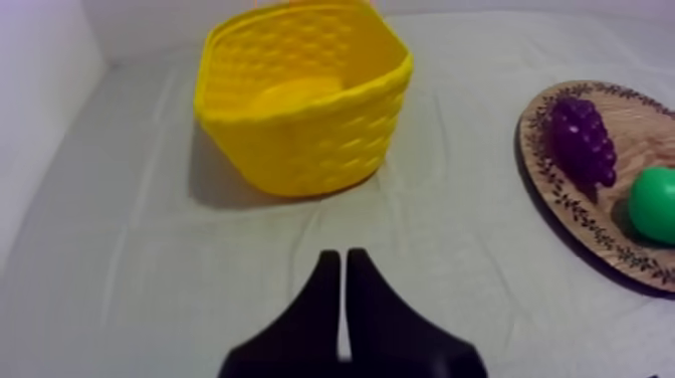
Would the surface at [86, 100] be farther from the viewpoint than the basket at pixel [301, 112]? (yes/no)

yes

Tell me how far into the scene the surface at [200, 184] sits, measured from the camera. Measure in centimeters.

39.6 cm

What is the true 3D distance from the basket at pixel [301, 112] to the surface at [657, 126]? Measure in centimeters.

46.4 cm

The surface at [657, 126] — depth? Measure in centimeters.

38.0 cm

